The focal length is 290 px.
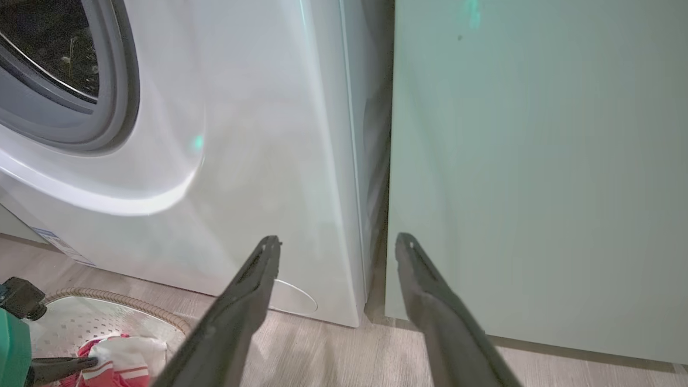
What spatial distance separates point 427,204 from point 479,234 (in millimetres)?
49

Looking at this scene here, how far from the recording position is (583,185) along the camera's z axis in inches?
6.78

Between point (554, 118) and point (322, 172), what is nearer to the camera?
point (554, 118)

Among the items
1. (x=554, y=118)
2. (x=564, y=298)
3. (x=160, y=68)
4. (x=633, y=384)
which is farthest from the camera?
(x=633, y=384)

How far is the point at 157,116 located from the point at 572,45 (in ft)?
0.900

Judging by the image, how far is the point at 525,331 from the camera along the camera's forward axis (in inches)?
12.55

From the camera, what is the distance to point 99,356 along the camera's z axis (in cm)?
36.5

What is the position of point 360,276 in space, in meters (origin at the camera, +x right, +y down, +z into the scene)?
(0.020, 0.102, 0.347)

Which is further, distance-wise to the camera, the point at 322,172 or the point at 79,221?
the point at 79,221

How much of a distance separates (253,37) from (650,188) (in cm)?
23.9

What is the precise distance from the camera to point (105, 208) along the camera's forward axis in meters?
0.342

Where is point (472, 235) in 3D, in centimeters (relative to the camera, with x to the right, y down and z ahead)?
(9.9, 3.3, 22.5)

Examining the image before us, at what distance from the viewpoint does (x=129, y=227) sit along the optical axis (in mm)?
356

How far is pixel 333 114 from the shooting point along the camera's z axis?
176 millimetres

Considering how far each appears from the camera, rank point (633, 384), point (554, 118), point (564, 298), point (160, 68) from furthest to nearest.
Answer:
point (633, 384) → point (564, 298) → point (160, 68) → point (554, 118)

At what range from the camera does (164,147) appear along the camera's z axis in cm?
25.5

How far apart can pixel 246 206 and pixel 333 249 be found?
9.1 cm

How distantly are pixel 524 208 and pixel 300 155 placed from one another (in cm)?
15.6

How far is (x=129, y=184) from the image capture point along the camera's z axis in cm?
31.6

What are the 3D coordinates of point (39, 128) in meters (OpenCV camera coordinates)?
(-0.333, -0.072, 0.287)

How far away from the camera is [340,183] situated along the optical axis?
215 mm

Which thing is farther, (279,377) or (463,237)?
(279,377)

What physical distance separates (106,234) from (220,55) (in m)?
0.390
